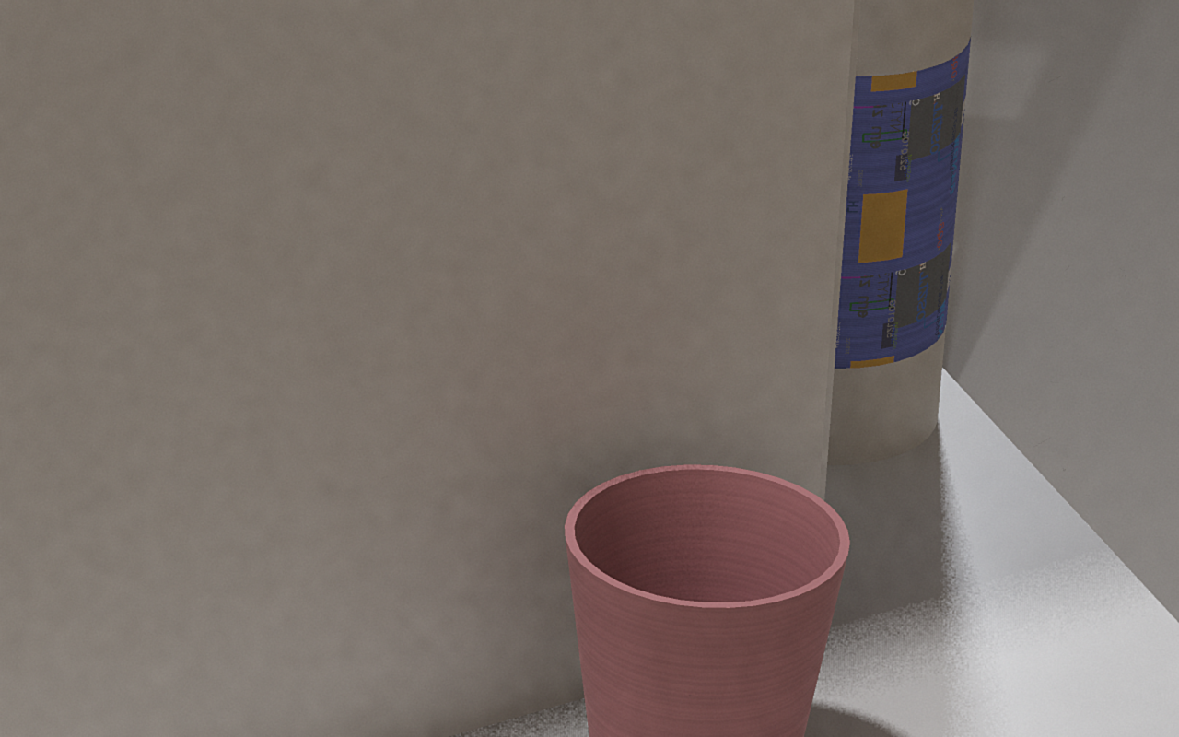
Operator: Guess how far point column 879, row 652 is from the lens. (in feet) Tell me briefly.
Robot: It's about 4.8 feet away.
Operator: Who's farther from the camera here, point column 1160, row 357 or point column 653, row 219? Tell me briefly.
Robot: It would be point column 1160, row 357.
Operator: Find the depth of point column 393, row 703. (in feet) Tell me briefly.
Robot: It's 4.6 feet away.
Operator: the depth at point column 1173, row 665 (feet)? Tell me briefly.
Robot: Point column 1173, row 665 sits about 4.8 feet away.
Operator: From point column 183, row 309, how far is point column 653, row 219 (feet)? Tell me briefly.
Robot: I get 0.5 feet.
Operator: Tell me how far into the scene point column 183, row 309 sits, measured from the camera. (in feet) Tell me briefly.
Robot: I'd estimate 4.2 feet.
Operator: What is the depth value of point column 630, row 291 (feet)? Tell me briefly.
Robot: Maybe 4.5 feet.
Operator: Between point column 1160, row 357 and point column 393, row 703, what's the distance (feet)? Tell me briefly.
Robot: About 7.8 feet.
